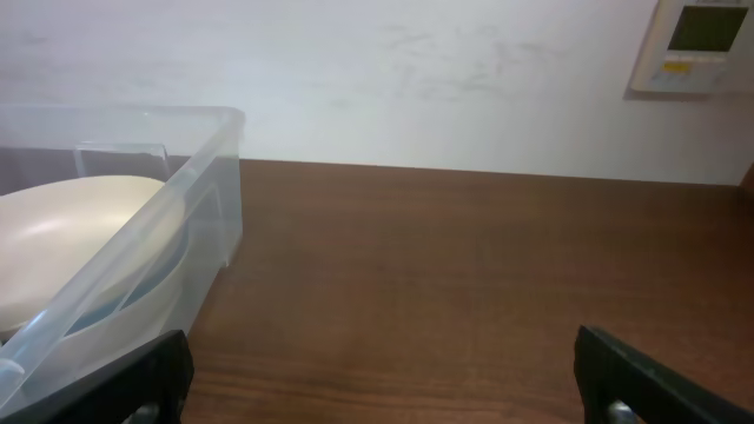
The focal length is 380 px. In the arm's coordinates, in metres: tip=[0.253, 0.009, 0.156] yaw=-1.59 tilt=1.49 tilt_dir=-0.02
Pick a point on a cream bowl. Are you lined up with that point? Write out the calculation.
Cream bowl: at (71, 236)
Going straight down, the gripper lands: below the image
Error right in the image ≈ -0.281 m
Error up in the image ≈ 0.230 m
Image right, in the arm's axes = (cos(yaw), sin(yaw)) = (cos(-1.59), sin(-1.59)) = (-0.019, -1.000)
Image up, in the arm's axes = (-sin(yaw), cos(yaw)) = (1.000, -0.019)
Move = error right · image right + error up · image up = -0.281 · (-0.019, -1.000) + 0.230 · (1.000, -0.019) = (0.235, 0.277) m
New position = tip + move = (0.253, 0.009) + (0.235, 0.277) = (0.488, 0.286) m
Distance to move = √(0.235² + 0.277²) = 0.363 m
Lined up (within 0.02 m)? 0.363 ≥ 0.02, so no
